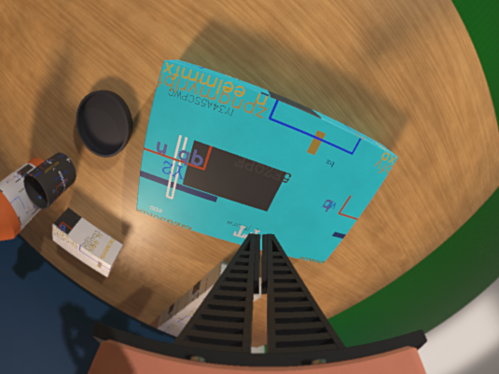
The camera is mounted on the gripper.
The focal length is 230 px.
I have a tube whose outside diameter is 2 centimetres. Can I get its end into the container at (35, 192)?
Yes

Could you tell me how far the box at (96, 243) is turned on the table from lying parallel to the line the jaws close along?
Around 37°

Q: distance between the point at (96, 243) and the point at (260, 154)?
Around 22 centimetres

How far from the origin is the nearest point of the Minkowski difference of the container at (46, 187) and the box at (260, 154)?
Around 9 centimetres

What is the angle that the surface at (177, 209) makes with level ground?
Around 0°

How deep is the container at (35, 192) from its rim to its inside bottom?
Around 4 centimetres

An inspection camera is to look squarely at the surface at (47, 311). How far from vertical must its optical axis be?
Around 90°

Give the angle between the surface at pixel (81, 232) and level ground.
Around 90°

